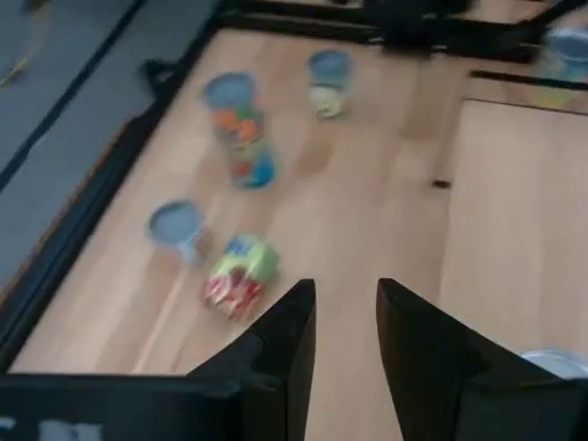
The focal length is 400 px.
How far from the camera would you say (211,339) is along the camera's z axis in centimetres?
47.4

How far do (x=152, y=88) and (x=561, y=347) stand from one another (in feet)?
2.268

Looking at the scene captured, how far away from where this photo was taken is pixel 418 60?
69.1 centimetres

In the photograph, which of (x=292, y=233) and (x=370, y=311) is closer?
(x=370, y=311)

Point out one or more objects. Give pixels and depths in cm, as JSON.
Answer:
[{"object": "shelf panel", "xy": [561, 221], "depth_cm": 34.9}]

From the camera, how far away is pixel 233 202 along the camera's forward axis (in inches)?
22.48

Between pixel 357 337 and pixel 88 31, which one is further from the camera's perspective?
pixel 88 31

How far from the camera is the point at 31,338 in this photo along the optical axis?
0.494 metres

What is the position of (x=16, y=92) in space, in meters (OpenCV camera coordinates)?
(-1.438, -0.664, 2.092)

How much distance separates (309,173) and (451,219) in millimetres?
265

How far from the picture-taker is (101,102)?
6.556 ft

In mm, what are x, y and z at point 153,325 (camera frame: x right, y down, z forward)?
(-172, 129, 489)

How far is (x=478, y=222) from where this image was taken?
0.356 m

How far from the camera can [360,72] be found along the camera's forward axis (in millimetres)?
687

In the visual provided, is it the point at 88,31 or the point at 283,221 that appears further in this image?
the point at 88,31

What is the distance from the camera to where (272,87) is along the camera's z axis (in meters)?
0.687

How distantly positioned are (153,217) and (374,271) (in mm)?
284

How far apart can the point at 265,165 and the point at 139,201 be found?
0.197m
